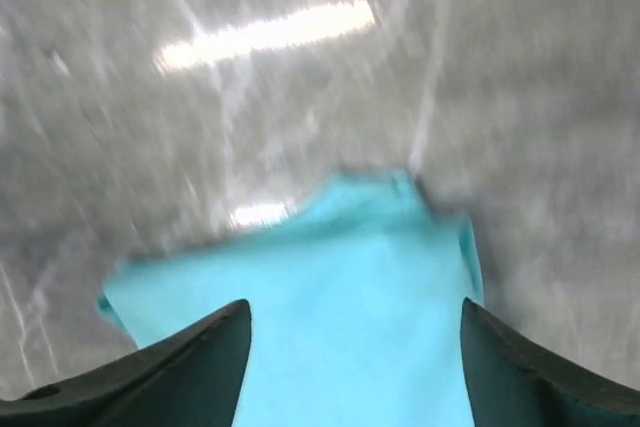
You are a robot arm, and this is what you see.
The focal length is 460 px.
**Please report the distance between the fingertips and the teal cloth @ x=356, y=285. Tell me briefly.**
About 10.0 cm.

